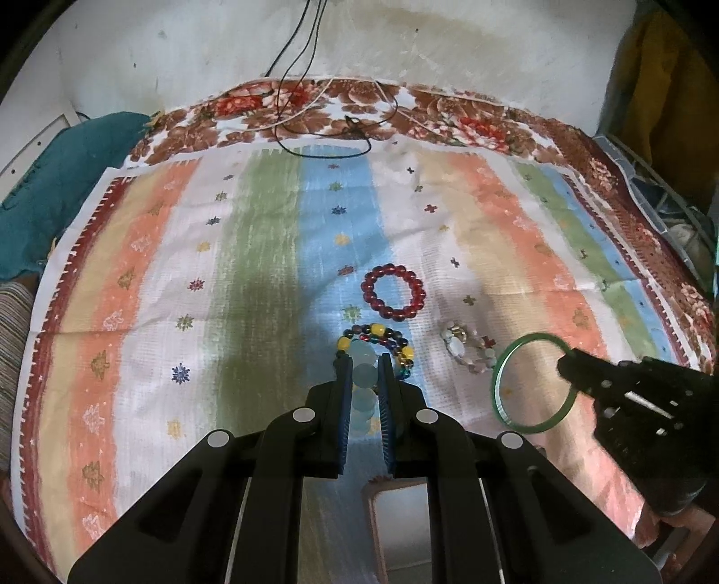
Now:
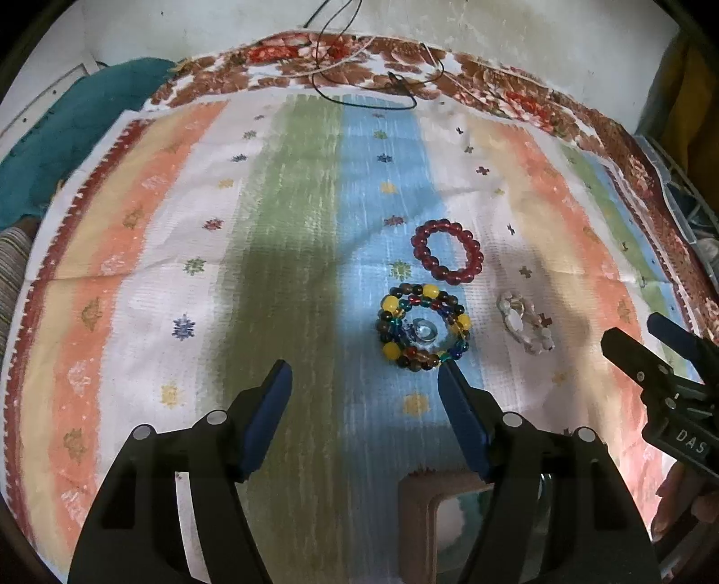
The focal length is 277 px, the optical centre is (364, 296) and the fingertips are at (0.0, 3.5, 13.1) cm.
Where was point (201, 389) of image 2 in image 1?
[199, 422]
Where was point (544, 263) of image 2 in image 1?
[490, 288]
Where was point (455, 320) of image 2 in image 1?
[399, 352]
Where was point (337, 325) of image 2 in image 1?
[302, 365]
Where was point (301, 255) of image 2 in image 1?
[270, 308]
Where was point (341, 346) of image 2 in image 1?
[305, 383]
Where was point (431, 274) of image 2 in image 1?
[379, 314]
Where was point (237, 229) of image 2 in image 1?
[217, 288]
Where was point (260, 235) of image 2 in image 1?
[236, 293]
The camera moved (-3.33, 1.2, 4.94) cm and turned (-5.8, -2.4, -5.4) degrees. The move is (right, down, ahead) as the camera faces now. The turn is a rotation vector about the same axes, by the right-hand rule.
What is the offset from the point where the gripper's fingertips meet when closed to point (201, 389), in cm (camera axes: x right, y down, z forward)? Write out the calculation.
Match in image 1: (199, 422)
Lens distortion: too large to triangulate
Depth by eye ~ 17.4 cm
Right of the camera ~ -12.2 cm
Down from the camera ~ 7.0 cm
Offset = (right, down, depth) - fingertips = (-12.2, 7.0, 17.4) - (0.0, 3.5, 13.1) = (-12.2, 3.5, 4.3) cm
Would closing now pinch that exact spot? no
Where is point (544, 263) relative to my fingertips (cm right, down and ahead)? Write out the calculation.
Match in image 1: (490, 288)
Lens distortion: too large to triangulate
Depth by eye ~ 27.0 cm
Right of the camera ~ 20.9 cm
Down from the camera ~ -3.9 cm
Offset = (right, down, depth) - fingertips = (20.9, -3.9, 27.0) - (0.0, 3.5, 13.1) = (20.9, -7.4, 13.9) cm
Would closing now pinch that exact spot? no
